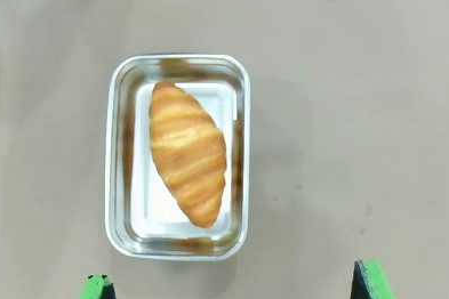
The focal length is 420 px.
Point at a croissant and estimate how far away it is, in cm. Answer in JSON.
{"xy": [186, 139], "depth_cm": 36.6}
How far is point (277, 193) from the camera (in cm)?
41.6
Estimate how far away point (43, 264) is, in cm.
41.8
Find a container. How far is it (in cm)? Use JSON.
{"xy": [146, 225], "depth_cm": 41.6}
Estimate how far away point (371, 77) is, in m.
0.416
